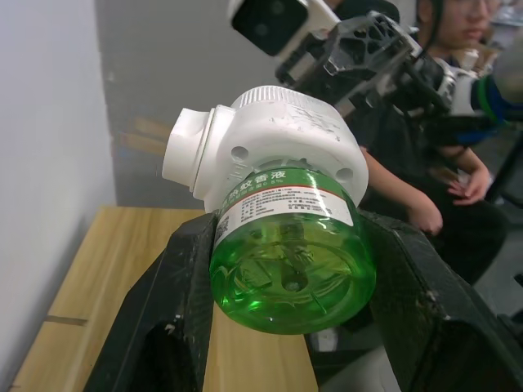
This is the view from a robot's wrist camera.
1. how wide would u say the green liquid bottle at [285, 245] is
Round it.
roughly 4 centimeters
2. How far into the scene is the seated person at [458, 33], counting from the camera? Round it.
roughly 90 centimeters
3. What's the z-distance of the green liquid bottle at [285, 245] from the camera? Round it.
roughly 7 centimeters
4. How far off is the seated person at [458, 33] from the green liquid bottle at [285, 245]? Round it.
roughly 111 centimeters
